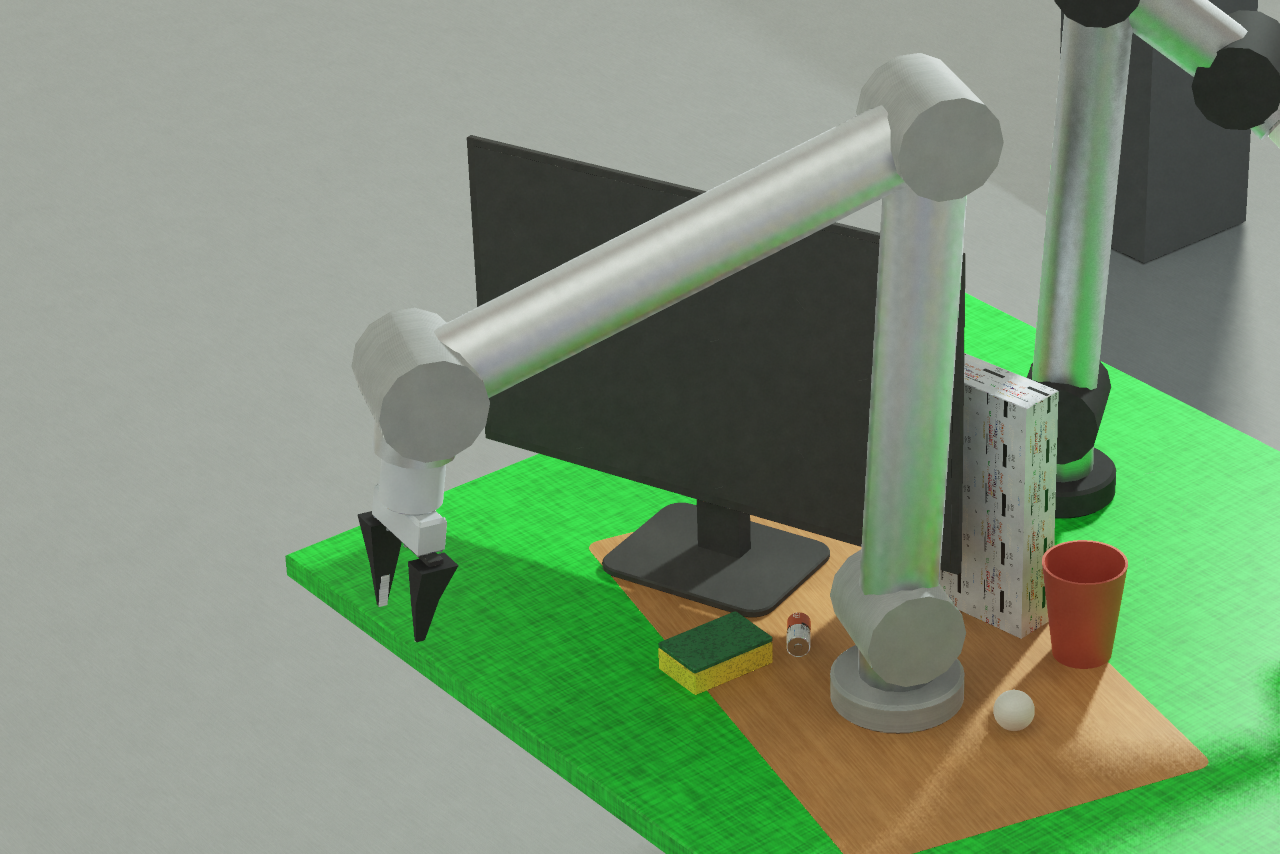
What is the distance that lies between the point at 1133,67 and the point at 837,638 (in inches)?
90.99

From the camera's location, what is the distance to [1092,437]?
156.45 inches

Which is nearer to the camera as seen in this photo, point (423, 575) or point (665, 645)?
point (423, 575)

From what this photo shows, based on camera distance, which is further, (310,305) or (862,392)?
(310,305)

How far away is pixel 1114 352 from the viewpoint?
5.76 metres

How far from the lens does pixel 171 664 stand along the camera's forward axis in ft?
16.49

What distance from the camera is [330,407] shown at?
5682 mm

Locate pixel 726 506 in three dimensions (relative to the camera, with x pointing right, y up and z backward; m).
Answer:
(0.097, -0.089, -3.918)

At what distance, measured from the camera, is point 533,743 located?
12.084 ft

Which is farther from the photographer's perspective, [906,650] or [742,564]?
[742,564]

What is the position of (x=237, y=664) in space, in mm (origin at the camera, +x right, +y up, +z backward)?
(-575, -339, -5020)

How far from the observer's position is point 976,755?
11.869ft

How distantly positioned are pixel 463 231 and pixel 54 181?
81.1 cm

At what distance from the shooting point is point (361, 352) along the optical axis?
3.37m

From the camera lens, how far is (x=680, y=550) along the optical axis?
3.98m

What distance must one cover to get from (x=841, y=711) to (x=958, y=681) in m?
0.13

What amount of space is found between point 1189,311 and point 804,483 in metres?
2.18
